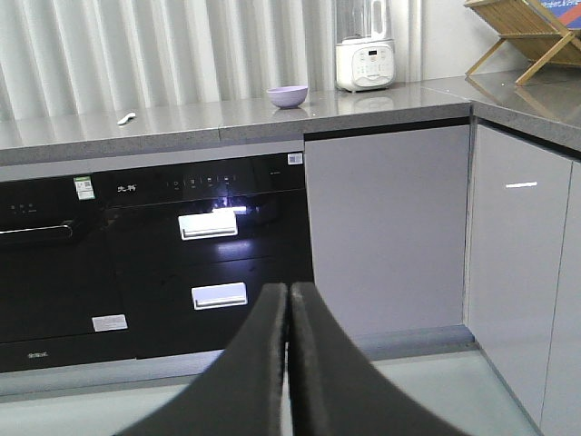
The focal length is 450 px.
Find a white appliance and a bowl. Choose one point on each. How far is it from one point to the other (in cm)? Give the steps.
White appliance: pixel (365, 55), depth ≈ 158.2 cm
Bowl: pixel (288, 94), depth ≈ 138.3 cm
Difference in the image plane ≈ 32.4 cm
Depth difference = 158.2 - 138.3 = 19.9 cm
Total distance = √(difference in the image plane² + depth difference²) = √(32.4² + 19.9²) = 38.0 cm
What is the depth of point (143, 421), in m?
0.061
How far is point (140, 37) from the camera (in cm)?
173.2
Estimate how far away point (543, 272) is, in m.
0.979
